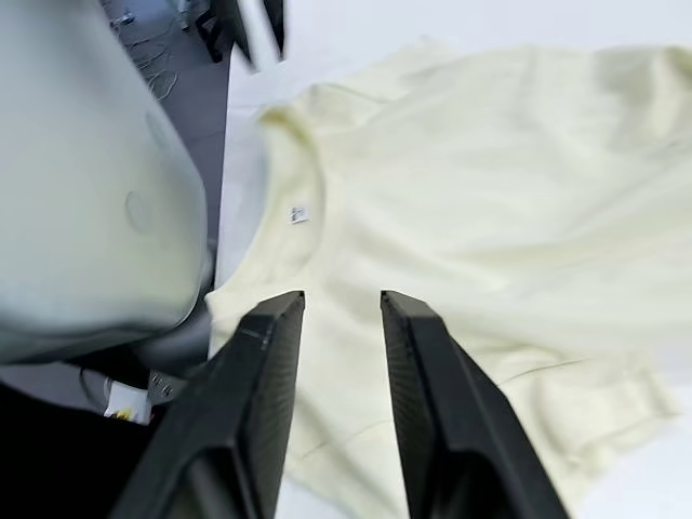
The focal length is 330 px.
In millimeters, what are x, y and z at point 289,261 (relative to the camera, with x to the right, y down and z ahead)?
(-40, -12, 233)

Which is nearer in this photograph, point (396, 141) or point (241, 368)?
point (241, 368)

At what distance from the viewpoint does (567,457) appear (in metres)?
0.15

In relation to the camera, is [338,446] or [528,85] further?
[528,85]

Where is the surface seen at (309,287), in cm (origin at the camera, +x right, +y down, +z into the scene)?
(-2.4, 0.6, 22.0)

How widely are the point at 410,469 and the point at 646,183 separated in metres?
0.25

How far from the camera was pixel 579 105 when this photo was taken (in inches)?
10.04

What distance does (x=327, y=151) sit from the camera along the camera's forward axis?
27.9cm

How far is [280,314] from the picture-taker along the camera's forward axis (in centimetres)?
7.7

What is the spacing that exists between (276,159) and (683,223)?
273 millimetres

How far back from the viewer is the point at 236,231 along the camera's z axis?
0.27 meters

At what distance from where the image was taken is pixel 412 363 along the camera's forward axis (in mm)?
66

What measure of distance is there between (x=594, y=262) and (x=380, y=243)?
4.96 inches

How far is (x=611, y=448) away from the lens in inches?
5.91

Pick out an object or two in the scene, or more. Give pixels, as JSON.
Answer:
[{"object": "shirt", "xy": [487, 195]}]

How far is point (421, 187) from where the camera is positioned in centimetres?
24.4
